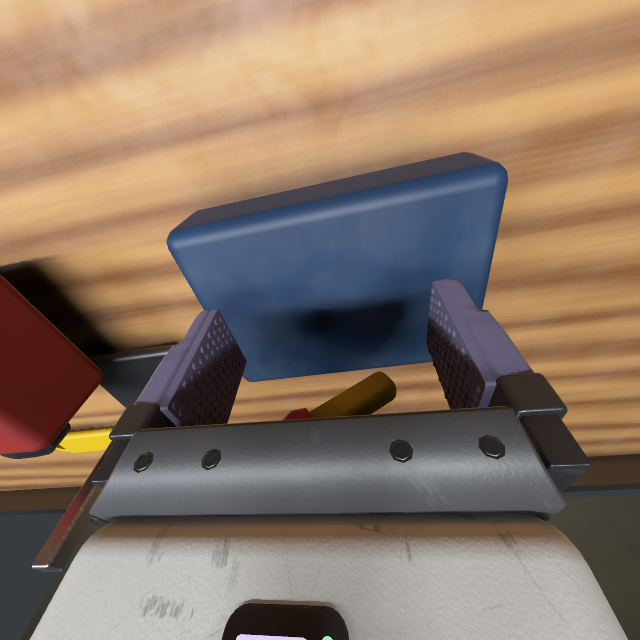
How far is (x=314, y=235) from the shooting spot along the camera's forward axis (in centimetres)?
14.2

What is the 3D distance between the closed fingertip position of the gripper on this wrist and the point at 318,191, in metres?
0.076

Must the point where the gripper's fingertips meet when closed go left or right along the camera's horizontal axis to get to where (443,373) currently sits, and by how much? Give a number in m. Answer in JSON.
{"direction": "right", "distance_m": 0.048}

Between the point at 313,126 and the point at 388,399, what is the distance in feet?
0.563

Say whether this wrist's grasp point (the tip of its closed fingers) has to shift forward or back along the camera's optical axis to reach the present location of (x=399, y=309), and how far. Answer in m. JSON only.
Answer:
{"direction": "forward", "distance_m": 0.039}

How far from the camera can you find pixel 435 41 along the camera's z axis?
149 mm

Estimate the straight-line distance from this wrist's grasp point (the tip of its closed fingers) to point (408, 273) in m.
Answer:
0.060

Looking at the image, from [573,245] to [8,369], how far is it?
43.7 cm

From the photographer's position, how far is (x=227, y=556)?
4.9 cm

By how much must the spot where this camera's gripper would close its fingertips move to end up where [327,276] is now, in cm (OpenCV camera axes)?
(0.1, -2.8, 2.5)

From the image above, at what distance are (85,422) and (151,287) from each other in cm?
31.0

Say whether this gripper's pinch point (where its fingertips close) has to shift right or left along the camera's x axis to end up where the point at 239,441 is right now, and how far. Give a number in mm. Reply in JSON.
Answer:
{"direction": "left", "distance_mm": 23}

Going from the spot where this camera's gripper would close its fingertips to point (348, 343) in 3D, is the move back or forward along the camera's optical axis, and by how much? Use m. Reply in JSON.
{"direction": "forward", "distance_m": 0.058}

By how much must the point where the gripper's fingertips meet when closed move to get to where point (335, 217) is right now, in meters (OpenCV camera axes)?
(0.005, -0.054, 0.005)

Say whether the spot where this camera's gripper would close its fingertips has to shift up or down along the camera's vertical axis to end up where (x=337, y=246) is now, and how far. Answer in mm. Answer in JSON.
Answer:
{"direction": "up", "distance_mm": 42}

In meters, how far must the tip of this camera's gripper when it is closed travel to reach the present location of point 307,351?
0.068

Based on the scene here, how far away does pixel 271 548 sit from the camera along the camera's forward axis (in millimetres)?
48

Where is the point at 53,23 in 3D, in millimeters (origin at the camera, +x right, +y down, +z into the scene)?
(-146, -162, 149)

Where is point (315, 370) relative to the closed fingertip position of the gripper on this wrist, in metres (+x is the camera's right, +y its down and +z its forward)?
(-0.007, 0.036, 0.077)

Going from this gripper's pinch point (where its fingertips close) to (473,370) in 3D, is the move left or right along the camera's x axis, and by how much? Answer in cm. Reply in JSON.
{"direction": "right", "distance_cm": 4.2}
